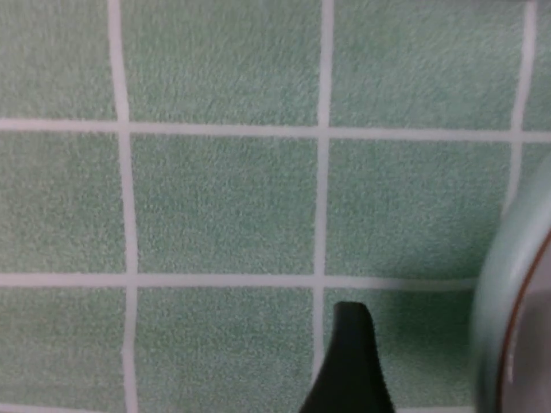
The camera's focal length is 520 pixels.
Question: From this vantage point, how far off is the spot at (232, 38), in inches? Round it.
Answer: 5 inches.

Question: Depth reading at the spot at (325, 258), in inches? Round it.
Answer: 5 inches.

Question: what is distance of the spot at (385, 280) to the camera
[inches] Round it.
Answer: 5 inches.

Question: What's the range from the camera to the spot at (455, 339), in inches? Round it.
Answer: 6 inches.

